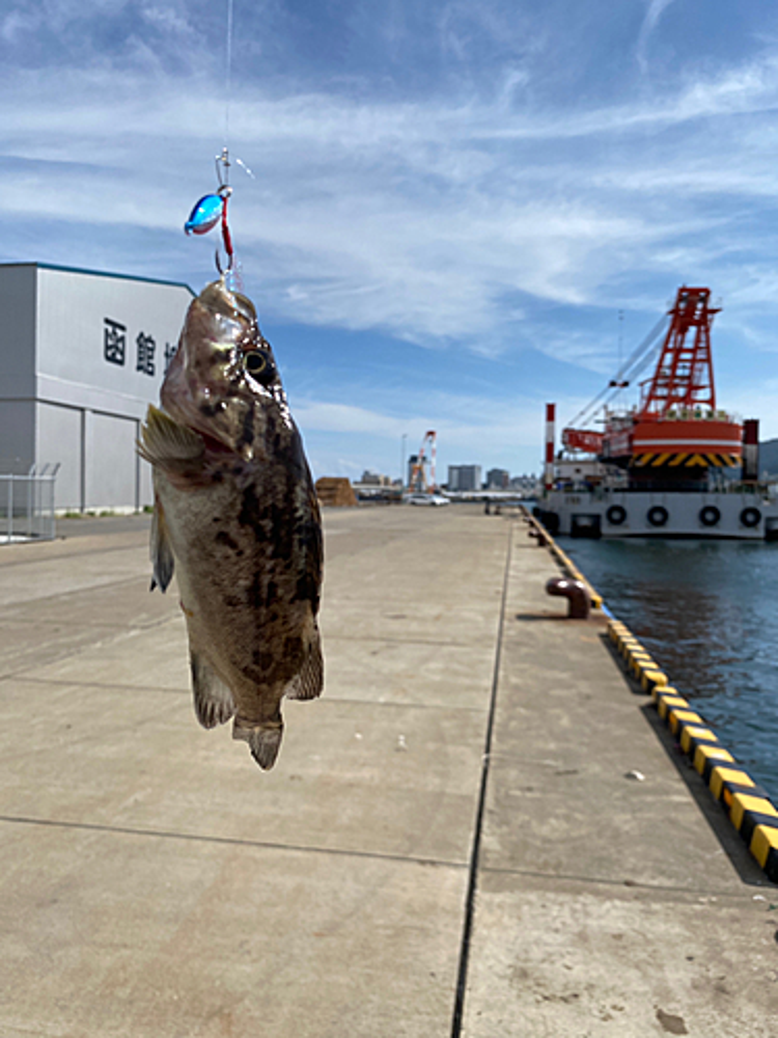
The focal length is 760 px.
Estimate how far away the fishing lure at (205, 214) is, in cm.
133.6
